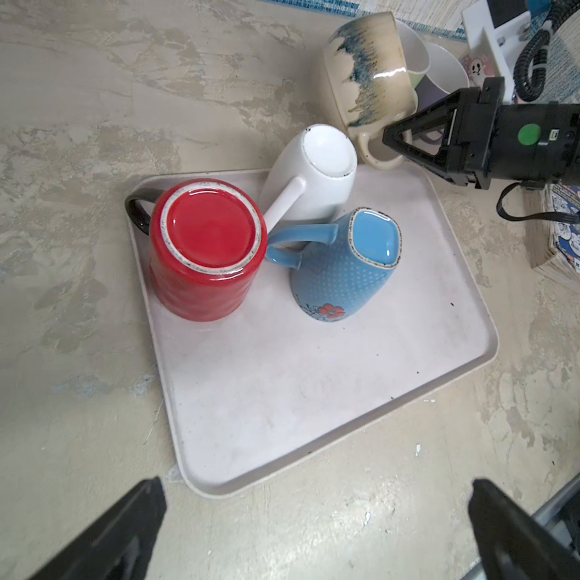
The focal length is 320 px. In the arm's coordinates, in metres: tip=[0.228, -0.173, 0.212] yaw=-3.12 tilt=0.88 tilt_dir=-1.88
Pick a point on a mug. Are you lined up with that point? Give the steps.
Mug: pixel (365, 69)
Where the gripper would land if lowered straight down: (231, 428)
Offset right in the image ≈ 0.094 m
Offset up in the image ≈ 0.318 m
Image right, in the arm's axes = (cos(yaw), sin(yaw)) = (cos(-3.12), sin(-3.12)) = (-1.000, -0.022)
Image up, in the arm's axes = (-sin(yaw), cos(yaw)) = (0.022, -1.000)
Move = offset right * image right + offset up * image up = 0.094 * (-1.000, -0.022) + 0.318 * (0.022, -1.000) = (-0.087, -0.320) m
New position = tip + move = (0.228, -0.173) + (-0.087, -0.320) = (0.141, -0.493) m
Distance to move = sqrt((-0.087)^2 + (-0.320)^2) = 0.332 m
Lined up (within 0.02 m)? 0.332 >= 0.02, so no
